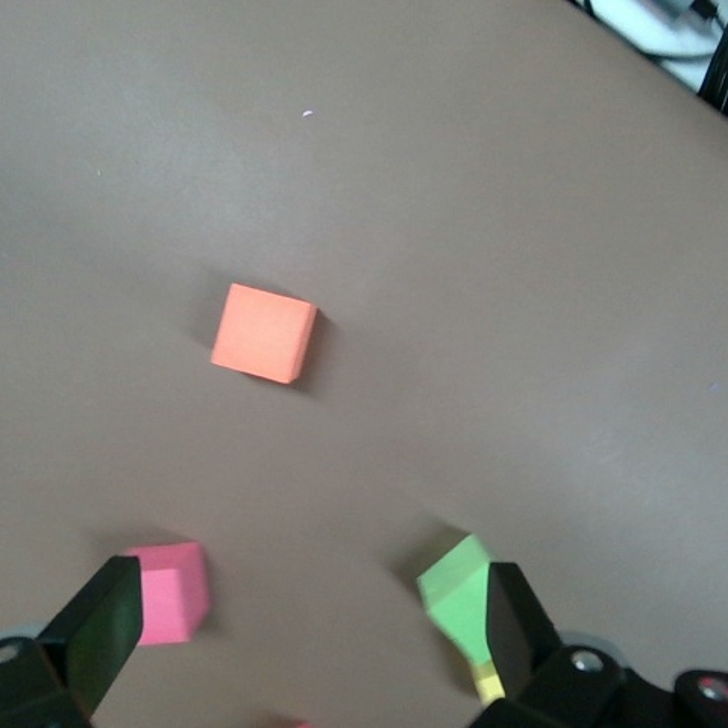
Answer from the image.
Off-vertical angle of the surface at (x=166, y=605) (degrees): 90°
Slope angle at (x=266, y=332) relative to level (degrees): 1°
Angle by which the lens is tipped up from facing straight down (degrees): 3°
